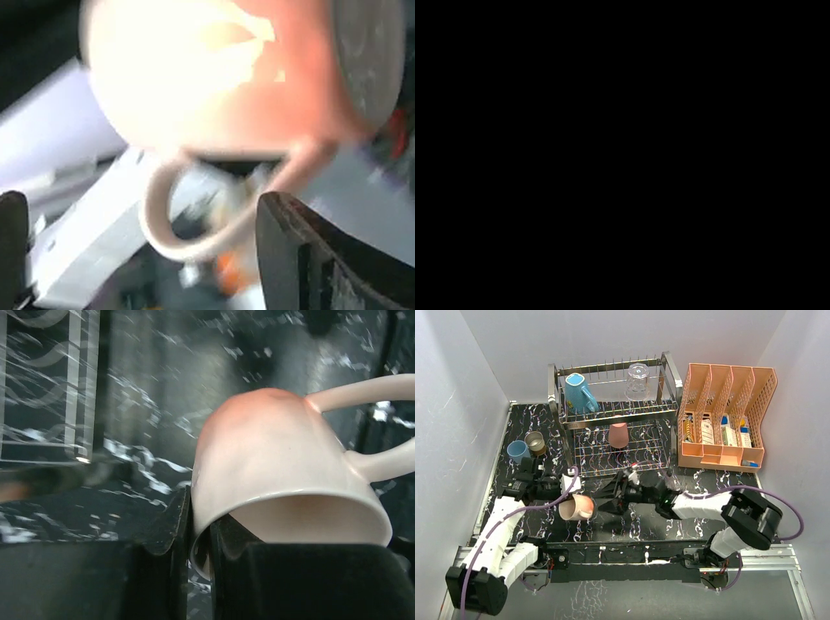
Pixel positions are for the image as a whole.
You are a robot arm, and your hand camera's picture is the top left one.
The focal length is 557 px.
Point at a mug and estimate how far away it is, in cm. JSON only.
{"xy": [243, 55], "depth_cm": 15.6}
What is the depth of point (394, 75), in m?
0.19
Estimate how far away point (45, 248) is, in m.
0.46
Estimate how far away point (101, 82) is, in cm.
19.0
